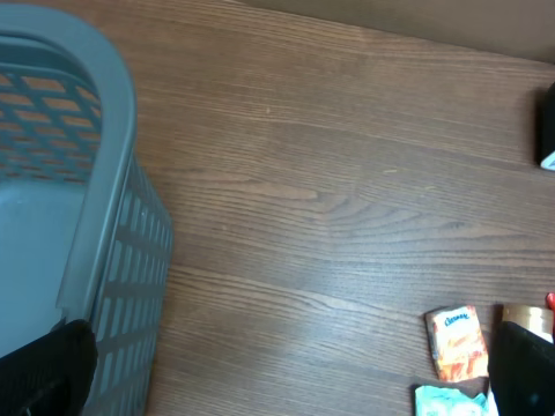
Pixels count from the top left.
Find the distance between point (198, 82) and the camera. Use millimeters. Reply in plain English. The z-distance from the camera to point (198, 82) is 511 mm.
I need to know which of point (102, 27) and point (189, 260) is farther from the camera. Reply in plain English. In this photo, of point (102, 27) and point (189, 260), the more distant one is point (102, 27).
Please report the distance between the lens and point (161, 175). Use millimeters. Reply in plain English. The depth at point (161, 175) is 479 mm.
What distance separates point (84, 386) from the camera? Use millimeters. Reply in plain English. The depth at point (84, 386) is 92 mm.
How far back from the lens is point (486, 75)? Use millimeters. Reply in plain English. The distance from the camera to point (486, 75) comes out to 514 mm.
